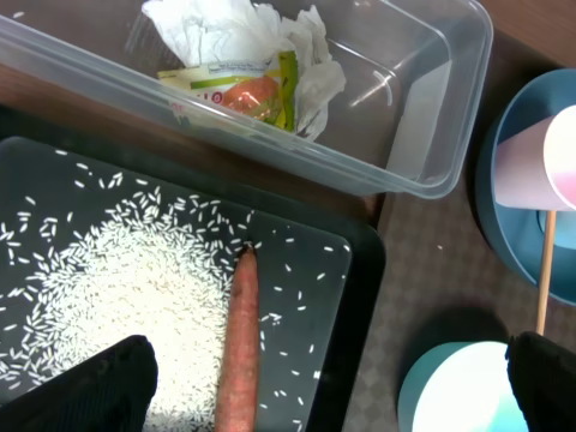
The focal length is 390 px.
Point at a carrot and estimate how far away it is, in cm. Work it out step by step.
Pixel: (237, 394)
Endpoints: (225, 339), (259, 343)
Span in pixels = √((259 - 225)² + (343 - 339)²) = 34 px
Real span ≈ 2.2 cm
Distance from the camera = focal length × real span / span in pixels = 390 × 2.2 / 34 = 25.2 cm
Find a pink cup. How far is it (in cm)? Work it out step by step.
Pixel: (562, 161)
Endpoints: (558, 210), (563, 111)
Span in pixels = √((563 - 558)² + (210 - 111)²) = 99 px
Real span ≈ 7.0 cm
Distance from the camera = focal length × real span / span in pixels = 390 × 7.0 / 99 = 27.6 cm
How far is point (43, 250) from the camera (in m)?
0.24
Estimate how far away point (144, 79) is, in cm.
18.9
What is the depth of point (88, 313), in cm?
24.8
